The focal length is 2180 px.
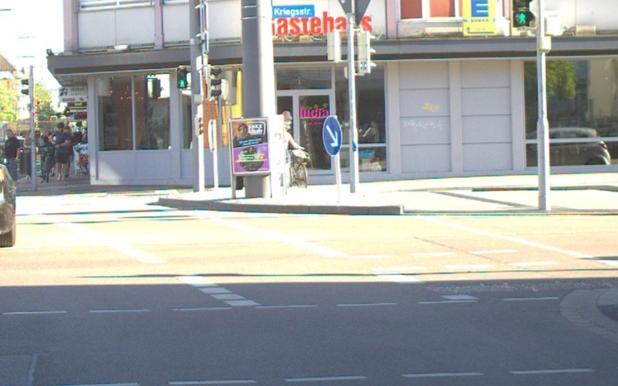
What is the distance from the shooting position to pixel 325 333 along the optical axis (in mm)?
15452

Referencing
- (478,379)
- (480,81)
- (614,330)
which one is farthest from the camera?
(480,81)

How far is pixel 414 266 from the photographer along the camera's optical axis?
72.7 feet

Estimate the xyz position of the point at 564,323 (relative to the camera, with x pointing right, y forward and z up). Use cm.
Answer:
(188, 1618, -96)

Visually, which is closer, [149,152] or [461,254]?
[461,254]

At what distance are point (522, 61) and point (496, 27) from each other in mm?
1763

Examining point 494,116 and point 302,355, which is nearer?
point 302,355

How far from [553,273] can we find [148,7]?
40.4m

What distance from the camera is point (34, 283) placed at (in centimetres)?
2046

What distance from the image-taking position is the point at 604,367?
43.4 feet

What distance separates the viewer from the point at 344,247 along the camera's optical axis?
2472 cm

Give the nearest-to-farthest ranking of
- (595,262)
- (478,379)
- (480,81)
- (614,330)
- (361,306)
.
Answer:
(478,379)
(614,330)
(361,306)
(595,262)
(480,81)

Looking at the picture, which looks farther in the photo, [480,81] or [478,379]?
[480,81]

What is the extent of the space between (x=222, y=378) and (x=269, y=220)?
17.2 m

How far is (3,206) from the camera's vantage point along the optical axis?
79.8 feet

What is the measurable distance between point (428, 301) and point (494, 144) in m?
41.1

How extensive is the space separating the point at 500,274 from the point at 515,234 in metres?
5.34

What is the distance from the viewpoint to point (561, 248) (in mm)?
23984

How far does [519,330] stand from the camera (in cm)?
1572

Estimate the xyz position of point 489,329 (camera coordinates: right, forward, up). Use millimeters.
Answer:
(1288, 15707, -970)

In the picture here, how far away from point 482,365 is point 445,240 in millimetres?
11987

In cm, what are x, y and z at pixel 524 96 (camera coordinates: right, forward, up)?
(580, 5909, 260)

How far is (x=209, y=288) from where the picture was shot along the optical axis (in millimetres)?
19776
